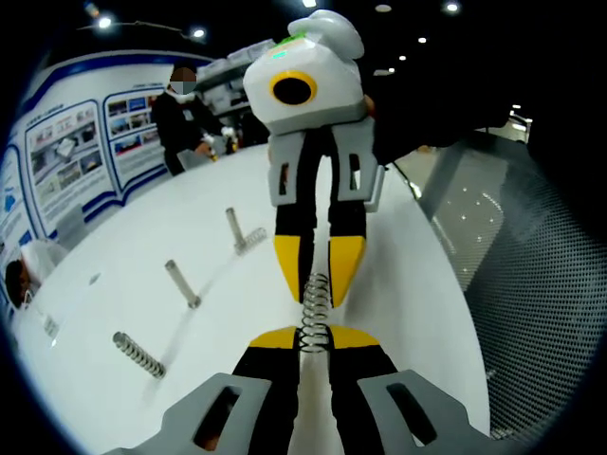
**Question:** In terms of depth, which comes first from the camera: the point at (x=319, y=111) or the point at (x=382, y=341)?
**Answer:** The point at (x=319, y=111)

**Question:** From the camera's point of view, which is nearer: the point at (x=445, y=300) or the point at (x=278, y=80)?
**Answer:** The point at (x=278, y=80)

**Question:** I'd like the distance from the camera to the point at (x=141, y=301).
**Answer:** 186mm

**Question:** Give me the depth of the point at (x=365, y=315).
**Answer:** 159mm

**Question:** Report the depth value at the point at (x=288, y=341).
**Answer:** 87mm

